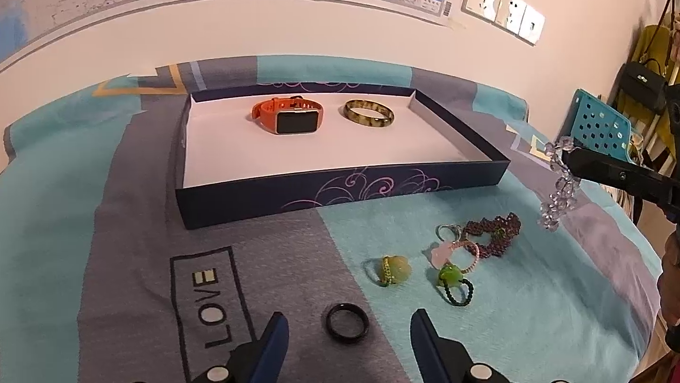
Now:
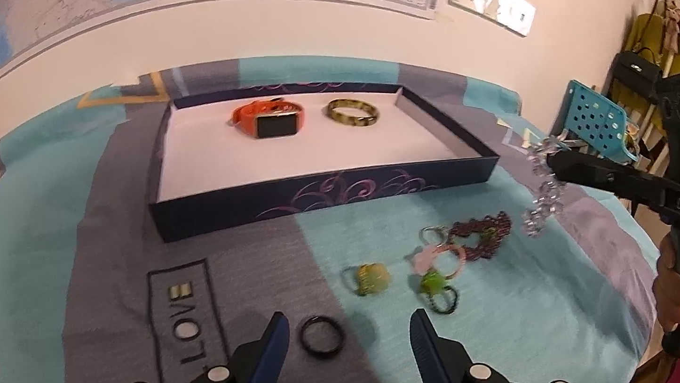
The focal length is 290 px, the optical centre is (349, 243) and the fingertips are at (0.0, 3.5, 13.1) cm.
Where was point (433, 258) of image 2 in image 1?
[449, 254]
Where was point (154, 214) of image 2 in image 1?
[178, 200]
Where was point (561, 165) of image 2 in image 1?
[576, 162]
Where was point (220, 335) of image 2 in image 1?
[246, 320]
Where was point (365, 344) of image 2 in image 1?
[387, 331]
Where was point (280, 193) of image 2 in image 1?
[304, 186]
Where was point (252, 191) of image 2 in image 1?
[276, 182]
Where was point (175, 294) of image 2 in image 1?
[200, 279]
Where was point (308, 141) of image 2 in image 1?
[327, 138]
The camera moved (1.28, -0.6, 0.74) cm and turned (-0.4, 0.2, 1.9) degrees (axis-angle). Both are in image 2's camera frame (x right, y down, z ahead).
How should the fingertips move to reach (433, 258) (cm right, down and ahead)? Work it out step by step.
Same point in image 1: (449, 254)
Lens distortion: too large to triangulate
Depth by eye: about 18.4 cm
Right of the camera: about 5.5 cm
Down from the camera: about 1.0 cm
From the fingertips = (right, down, depth) - fingertips = (5.5, 1.0, 18.4) - (0.0, 3.5, 13.1) = (5.5, -2.5, 5.3) cm
If I closed now, would that point be between the fingertips? no
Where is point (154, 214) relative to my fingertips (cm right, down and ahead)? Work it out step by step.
Same point in image 1: (178, 200)
Lens distortion: too large to triangulate
Depth by eye: about 13.9 cm
Right of the camera: about -11.3 cm
Down from the camera: about -1.7 cm
From the fingertips = (right, down, depth) - fingertips = (-11.3, -1.7, 13.9) - (0.0, 3.5, 13.1) = (-11.3, -5.2, 0.8) cm
If I closed now, would that point be between the fingertips? no
